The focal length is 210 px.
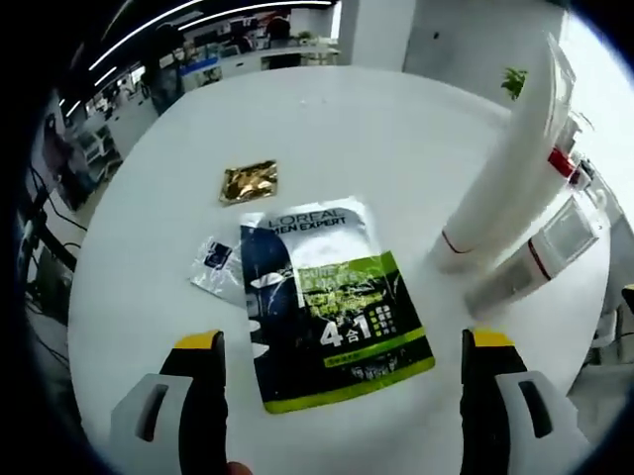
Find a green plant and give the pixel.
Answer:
[513,81]

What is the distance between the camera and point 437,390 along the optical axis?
0.109 metres

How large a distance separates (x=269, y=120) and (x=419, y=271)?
1.061 ft

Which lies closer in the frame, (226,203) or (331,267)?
(331,267)

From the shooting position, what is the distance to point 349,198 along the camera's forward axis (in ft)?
0.656

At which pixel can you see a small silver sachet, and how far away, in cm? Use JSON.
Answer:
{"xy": [218, 262], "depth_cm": 15.4}

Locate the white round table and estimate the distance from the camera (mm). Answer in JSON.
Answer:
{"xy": [396, 129], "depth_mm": 301}

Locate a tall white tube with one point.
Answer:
(515, 168)

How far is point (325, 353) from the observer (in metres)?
0.121

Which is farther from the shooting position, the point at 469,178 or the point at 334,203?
the point at 469,178

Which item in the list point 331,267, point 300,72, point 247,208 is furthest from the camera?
point 300,72

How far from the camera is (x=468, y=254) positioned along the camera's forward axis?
0.138 m

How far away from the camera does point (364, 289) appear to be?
148 millimetres

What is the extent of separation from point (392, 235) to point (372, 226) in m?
0.019

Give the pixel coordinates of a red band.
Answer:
(537, 259)

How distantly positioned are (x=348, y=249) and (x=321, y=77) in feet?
2.051

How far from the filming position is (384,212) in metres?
0.194

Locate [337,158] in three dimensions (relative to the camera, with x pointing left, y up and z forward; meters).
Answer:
(-0.001, 0.102, 0.237)

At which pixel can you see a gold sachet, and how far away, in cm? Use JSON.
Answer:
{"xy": [248, 181], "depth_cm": 20.7}

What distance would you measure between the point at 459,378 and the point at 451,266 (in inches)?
3.59

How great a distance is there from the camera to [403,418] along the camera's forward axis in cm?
9.9

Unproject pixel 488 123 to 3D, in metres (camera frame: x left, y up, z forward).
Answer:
(-0.502, 0.399, 0.468)

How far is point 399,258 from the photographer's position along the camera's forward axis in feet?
0.542
